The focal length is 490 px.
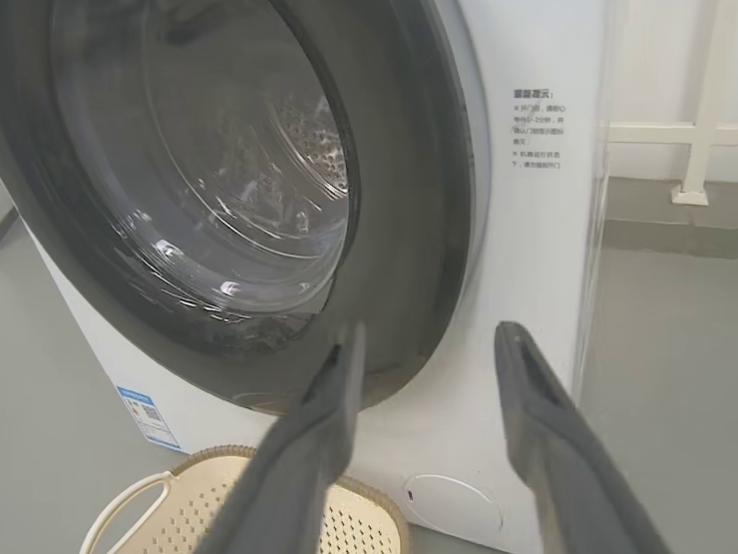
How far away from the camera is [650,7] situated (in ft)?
2.707

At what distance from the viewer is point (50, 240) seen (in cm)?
47.6

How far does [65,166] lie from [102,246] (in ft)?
0.253

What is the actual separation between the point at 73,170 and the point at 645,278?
86.6 centimetres

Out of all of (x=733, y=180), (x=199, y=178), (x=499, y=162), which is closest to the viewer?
(x=499, y=162)

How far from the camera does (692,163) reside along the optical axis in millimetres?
870

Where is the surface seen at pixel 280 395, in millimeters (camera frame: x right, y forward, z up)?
(-75, 424, -100)

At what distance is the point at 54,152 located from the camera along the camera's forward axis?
0.444 metres

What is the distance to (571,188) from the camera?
0.267 m

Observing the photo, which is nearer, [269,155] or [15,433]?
[269,155]

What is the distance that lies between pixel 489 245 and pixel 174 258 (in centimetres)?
31.2

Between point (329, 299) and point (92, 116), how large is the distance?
0.275 meters

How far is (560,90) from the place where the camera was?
0.243 meters

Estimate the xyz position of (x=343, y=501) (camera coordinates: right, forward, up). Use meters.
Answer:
(-0.025, 0.480, -0.215)

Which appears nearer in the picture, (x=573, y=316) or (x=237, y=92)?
(x=573, y=316)

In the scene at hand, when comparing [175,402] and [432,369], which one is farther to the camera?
[175,402]

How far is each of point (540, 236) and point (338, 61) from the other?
0.510 ft

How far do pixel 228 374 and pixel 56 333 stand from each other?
0.791m

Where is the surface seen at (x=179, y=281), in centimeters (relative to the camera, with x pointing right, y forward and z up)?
(-17.7, 46.7, -0.5)

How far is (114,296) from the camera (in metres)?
0.478

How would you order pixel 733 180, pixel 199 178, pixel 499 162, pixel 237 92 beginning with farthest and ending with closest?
pixel 733 180 > pixel 199 178 > pixel 237 92 > pixel 499 162

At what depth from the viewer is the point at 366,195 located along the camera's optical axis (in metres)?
0.300

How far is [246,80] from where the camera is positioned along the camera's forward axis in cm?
35.5
